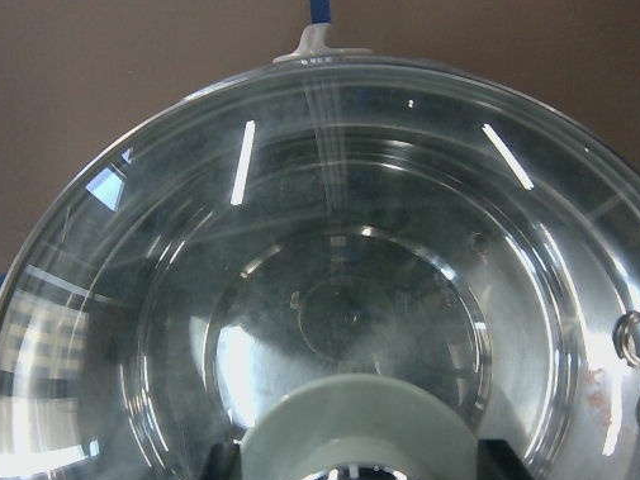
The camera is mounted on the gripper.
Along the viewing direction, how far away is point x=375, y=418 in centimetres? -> Approximately 15.3cm
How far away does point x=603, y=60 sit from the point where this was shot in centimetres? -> Approximately 29.9cm
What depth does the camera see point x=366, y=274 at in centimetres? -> Approximately 27.8cm
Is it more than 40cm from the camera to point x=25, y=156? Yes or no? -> No
